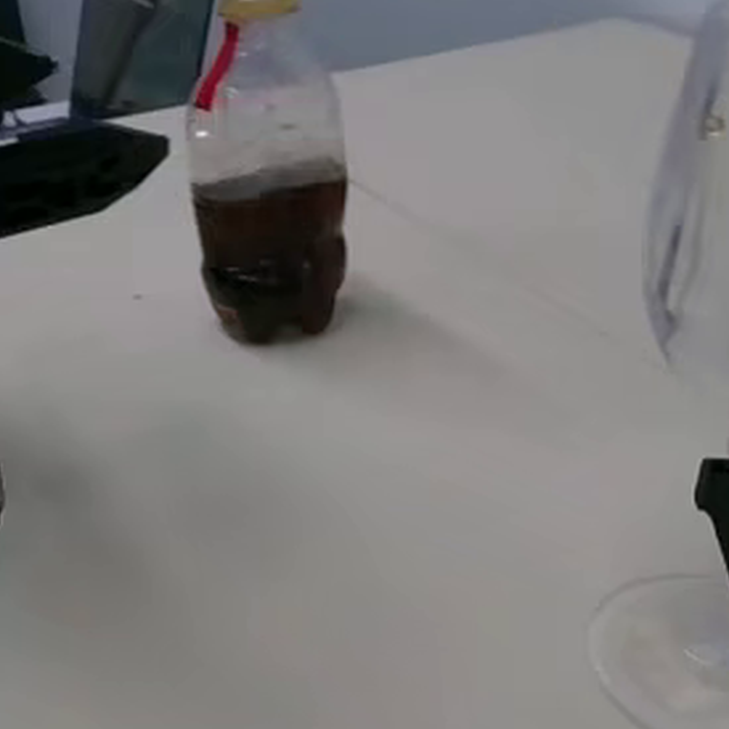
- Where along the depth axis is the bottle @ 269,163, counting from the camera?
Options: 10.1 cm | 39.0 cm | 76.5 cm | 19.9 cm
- 39.0 cm
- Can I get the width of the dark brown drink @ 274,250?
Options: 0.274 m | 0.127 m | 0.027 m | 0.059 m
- 0.059 m
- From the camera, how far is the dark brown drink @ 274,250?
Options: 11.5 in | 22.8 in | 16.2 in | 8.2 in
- 16.2 in
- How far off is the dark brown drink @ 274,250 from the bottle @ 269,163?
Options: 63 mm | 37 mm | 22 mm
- 37 mm
